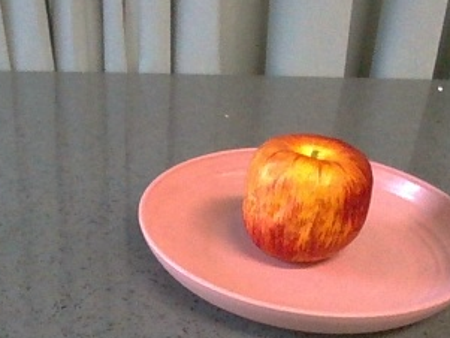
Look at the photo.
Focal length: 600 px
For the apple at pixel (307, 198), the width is 6.6 cm.
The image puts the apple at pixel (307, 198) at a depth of 30.2 cm.
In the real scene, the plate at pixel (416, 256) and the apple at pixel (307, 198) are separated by 9.2 cm, point to point.
